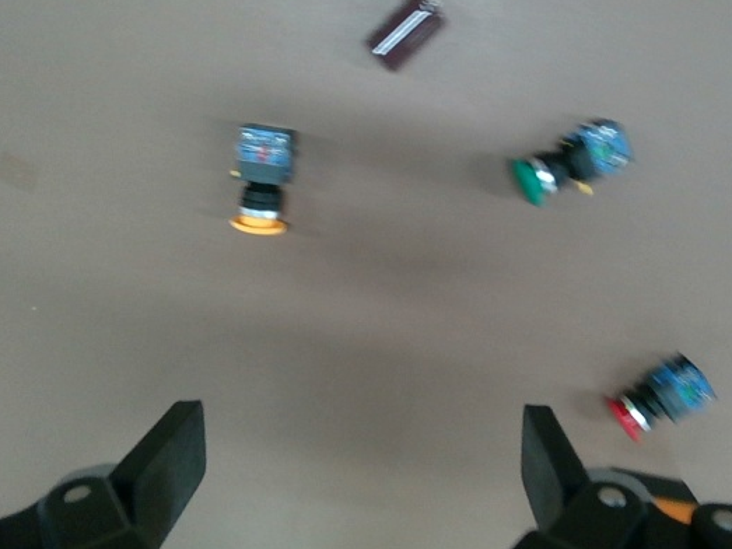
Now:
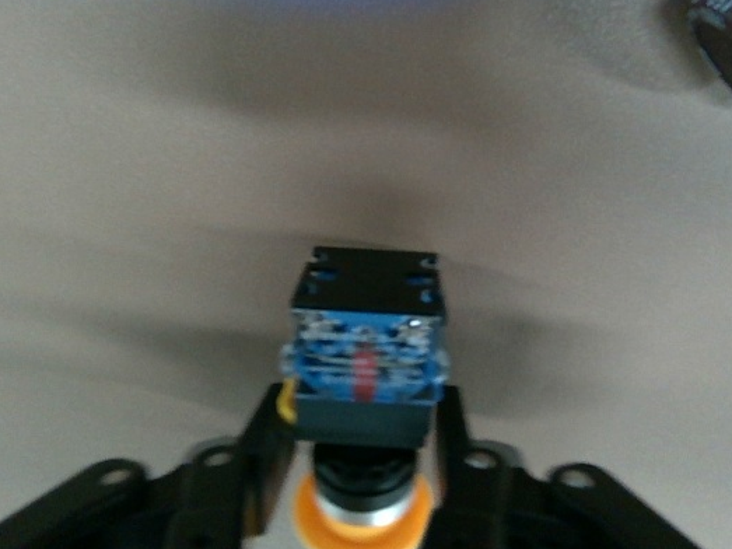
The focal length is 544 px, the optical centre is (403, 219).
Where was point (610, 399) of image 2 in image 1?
[377, 187]
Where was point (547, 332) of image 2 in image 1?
[348, 157]
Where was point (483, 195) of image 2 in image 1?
[319, 103]
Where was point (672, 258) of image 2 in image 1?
[385, 125]
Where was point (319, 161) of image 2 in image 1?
[265, 93]
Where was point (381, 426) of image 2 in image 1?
[282, 167]
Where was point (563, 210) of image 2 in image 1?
[345, 108]
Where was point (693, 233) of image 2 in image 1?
[390, 115]
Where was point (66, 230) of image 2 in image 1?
[178, 121]
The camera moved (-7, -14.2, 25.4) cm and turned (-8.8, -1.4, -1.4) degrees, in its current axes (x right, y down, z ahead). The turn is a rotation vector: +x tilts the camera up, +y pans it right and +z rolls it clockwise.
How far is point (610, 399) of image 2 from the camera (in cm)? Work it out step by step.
Same point in image 1: (377, 187)
Lens distortion: small
Without the rotation = (377, 187) rotated by (8.8, 1.4, 1.4) degrees = (392, 101)
Parallax in y = 101 - 399 = -298 px
Pixels from centre = 101 - 219 = -118 px
Depth = (focal length * move down - pixels from centre * move ahead) / parallax = (544 * (-14.2) - (-118) * 25.4) / (-298) = (-7724.8 - (-2997.2)) / (-298) = -4727.6 / (-298) = 15.9 cm
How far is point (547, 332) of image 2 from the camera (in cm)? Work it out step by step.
Same point in image 1: (348, 157)
Lens distortion: small
Without the rotation = (348, 157) rotated by (8.8, 1.4, 1.4) degrees = (363, 69)
Parallax in y = 69 - 332 = -263 px
Pixels from centre = 69 - 219 = -150 px
Depth = (focal length * move down - pixels from centre * move ahead) / parallax = (544 * (-14.2) - (-150) * 25.4) / (-263) = (-7724.8 - (-3810)) / (-263) = -3914.8 / (-263) = 14.9 cm
